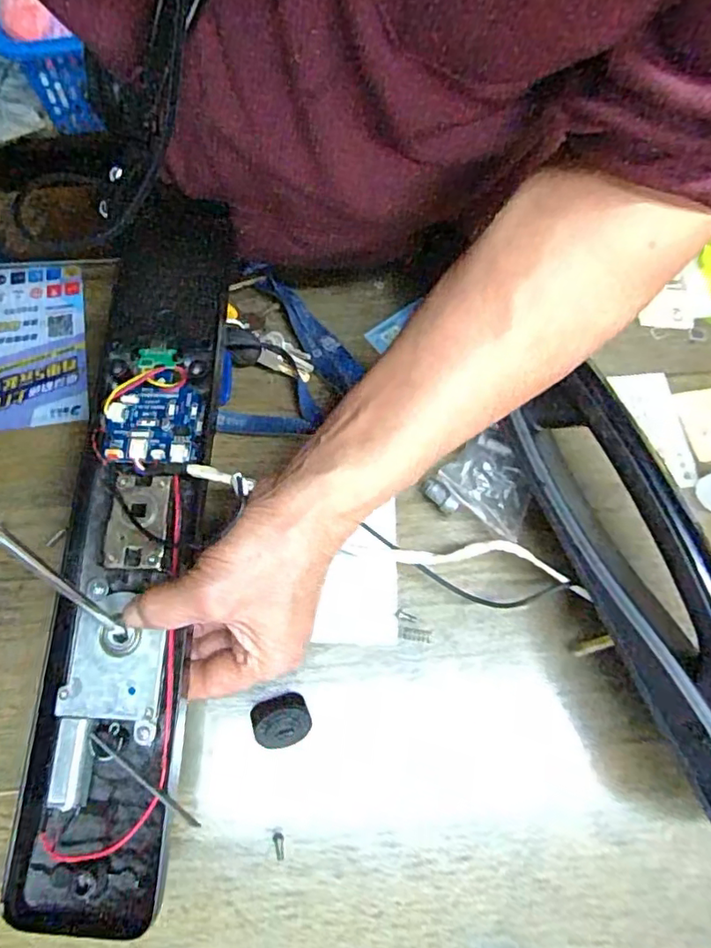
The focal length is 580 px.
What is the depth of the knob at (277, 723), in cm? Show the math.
Edges: (252, 731), (309, 711)
Physical size: about 3.6 cm
Size in pixels = sqrt((309 - 252)^2 + (731 - 711)^2) = 60 px
Distance = focal length * physical size / size in pixels = 580 * 3.6 / 60 = 34.8 cm
